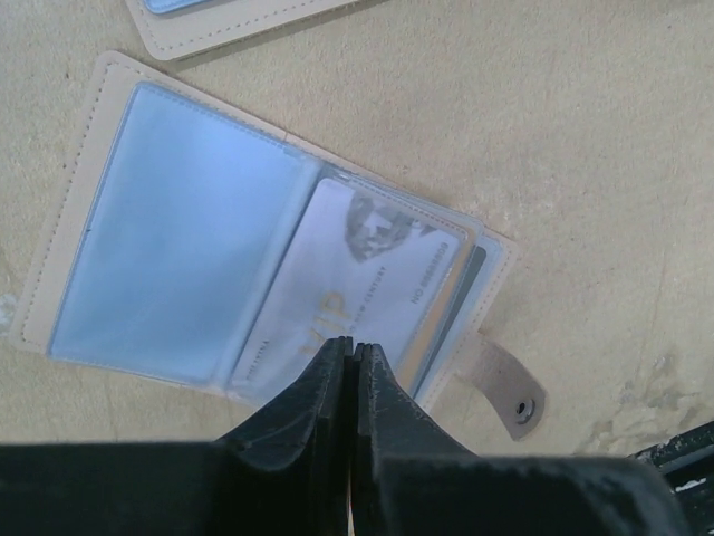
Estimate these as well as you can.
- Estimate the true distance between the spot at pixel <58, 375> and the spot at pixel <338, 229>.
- 118 mm
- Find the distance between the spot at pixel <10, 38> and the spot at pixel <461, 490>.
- 177 mm
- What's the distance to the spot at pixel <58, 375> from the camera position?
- 183 mm
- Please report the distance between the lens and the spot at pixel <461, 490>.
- 30 mm
